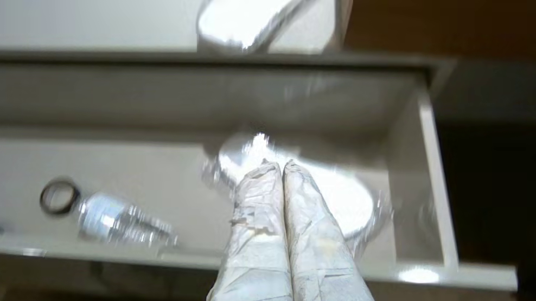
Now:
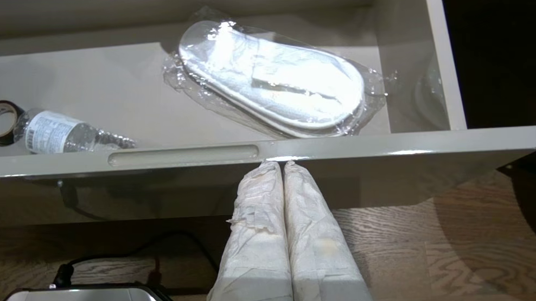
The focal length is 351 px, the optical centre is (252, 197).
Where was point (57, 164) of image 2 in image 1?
[117, 253]
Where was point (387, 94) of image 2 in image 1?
[393, 215]
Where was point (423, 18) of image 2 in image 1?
[424, 162]
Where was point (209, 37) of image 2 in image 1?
[245, 146]
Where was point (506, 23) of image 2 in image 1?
[507, 152]
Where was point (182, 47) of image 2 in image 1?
[221, 153]
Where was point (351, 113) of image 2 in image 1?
[361, 229]
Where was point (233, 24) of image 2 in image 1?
[266, 137]
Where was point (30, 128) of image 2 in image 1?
[84, 210]
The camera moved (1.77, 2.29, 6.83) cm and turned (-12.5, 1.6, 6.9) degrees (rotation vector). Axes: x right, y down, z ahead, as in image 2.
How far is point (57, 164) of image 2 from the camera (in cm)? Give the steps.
In image 1: (117, 253)
Lens distortion: small
With the camera's turn undone = (117, 253) rotated by (12.5, -1.6, -6.9) degrees = (111, 193)
Parallax in x = 111 - 57 = 54 px
Pixels from centre = 111 - 252 = -141 px
Depth = (focal length × move right - pixels from centre × move ahead) / parallax = (351 × 1.77 - (-141) × 6.83) / 54 = (621.27 - (-963.03)) / 54 = 1584.3 / 54 = 29.3 cm
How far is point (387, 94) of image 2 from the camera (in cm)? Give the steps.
In image 1: (393, 215)
Lens distortion: small
With the camera's turn undone = (393, 215) rotated by (12.5, -1.6, -6.9) degrees = (381, 121)
Parallax in y = 121 - 94 = 27 px
Pixels from centre = 121 - 197 = -76 px
Depth = (focal length × move down - pixels from centre × move ahead) / parallax = (351 × 2.29 - (-76) × 6.83) / 27 = (803.79 - (-519.08)) / 27 = 1322.87 / 27 = 49.0 cm
